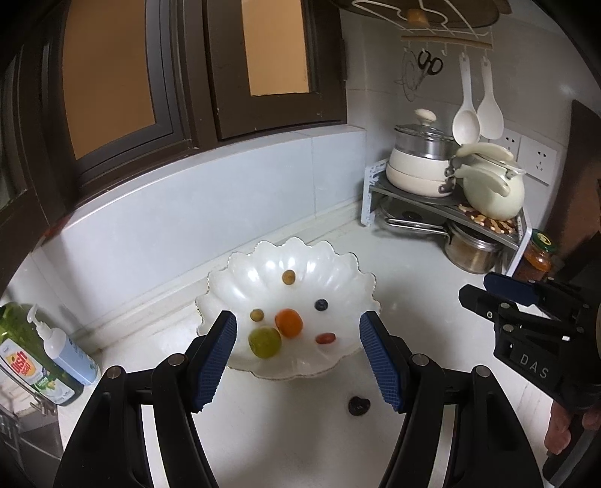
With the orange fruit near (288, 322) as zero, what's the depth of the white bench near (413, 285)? Around 9.4 cm, I think.
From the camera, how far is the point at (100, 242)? Depth: 27.3 cm.
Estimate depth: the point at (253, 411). It's about 26.0 cm away.
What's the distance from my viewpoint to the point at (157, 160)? 36.2 cm, roughly.
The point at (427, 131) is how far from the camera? 37.4 cm or so.
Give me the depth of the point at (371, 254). It's 51.1 cm away.
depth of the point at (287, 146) Around 41.5 cm.
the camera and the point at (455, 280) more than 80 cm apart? No
